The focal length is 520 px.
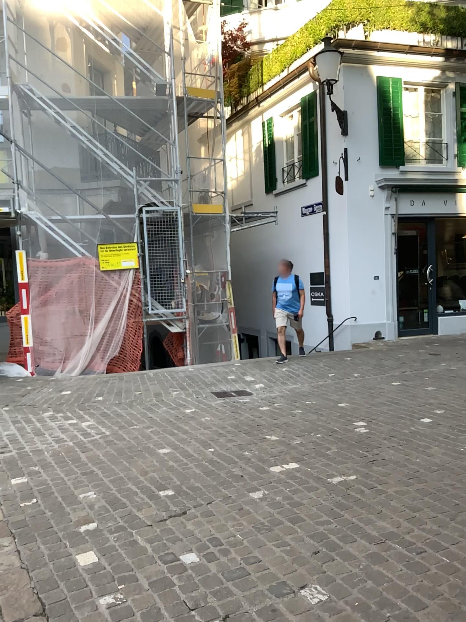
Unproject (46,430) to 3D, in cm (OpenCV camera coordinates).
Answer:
(-176, 119, 489)

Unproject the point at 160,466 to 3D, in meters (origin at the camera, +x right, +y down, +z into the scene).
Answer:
(-0.52, 1.18, 3.76)

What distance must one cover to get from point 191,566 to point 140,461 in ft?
5.12

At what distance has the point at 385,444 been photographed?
407cm

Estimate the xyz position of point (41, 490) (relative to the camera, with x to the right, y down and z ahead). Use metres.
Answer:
(-1.25, 1.23, 3.40)

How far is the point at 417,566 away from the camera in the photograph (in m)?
2.30

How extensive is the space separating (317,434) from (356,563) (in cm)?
206

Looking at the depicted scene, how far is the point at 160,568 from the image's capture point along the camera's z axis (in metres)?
2.40

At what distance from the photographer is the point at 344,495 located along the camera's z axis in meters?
3.11

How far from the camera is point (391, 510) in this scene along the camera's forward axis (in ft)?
9.45

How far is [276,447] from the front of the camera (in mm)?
4109

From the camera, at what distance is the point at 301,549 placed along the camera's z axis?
251 cm

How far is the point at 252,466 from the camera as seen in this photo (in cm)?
368

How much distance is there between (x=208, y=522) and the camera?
2844 millimetres
